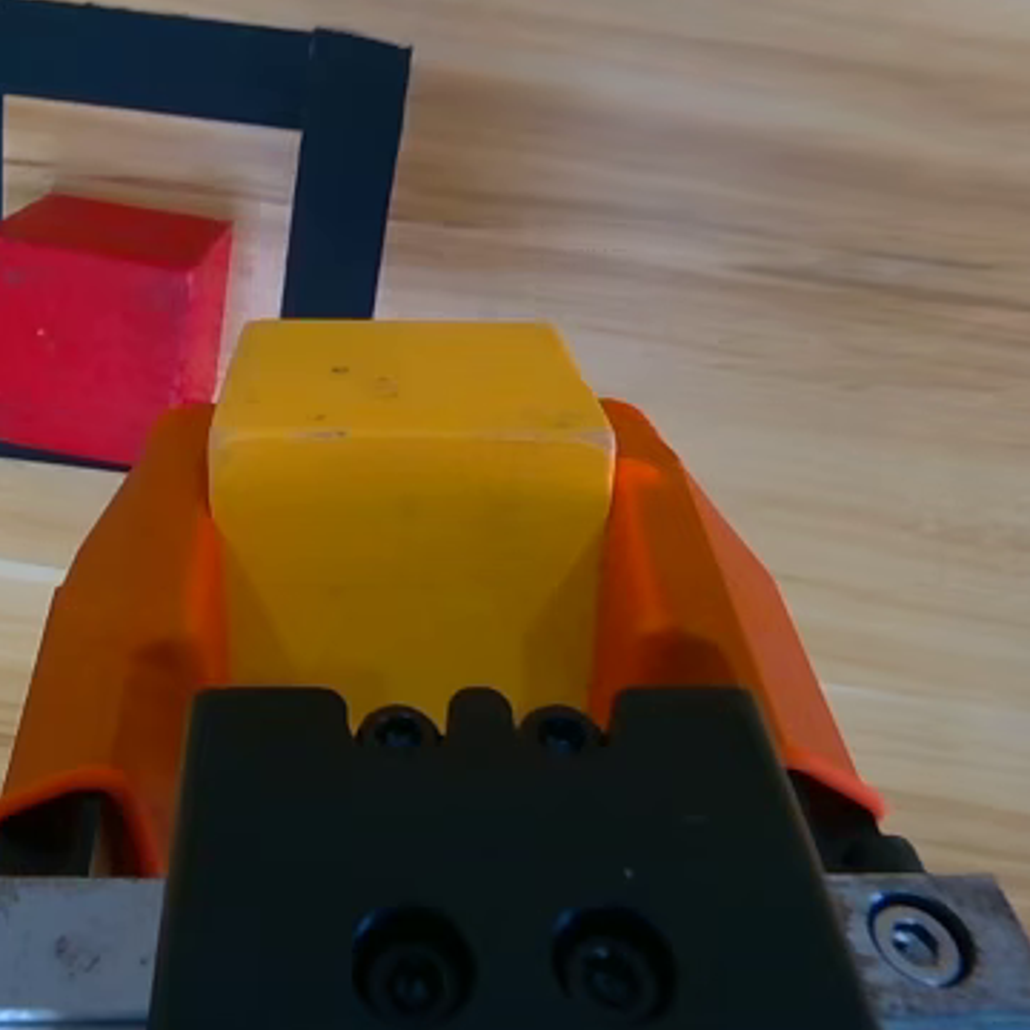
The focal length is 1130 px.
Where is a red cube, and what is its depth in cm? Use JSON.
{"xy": [101, 298], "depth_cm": 20.0}
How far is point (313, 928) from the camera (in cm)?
6.4
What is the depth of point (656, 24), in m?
0.22
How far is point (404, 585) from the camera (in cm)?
12.1
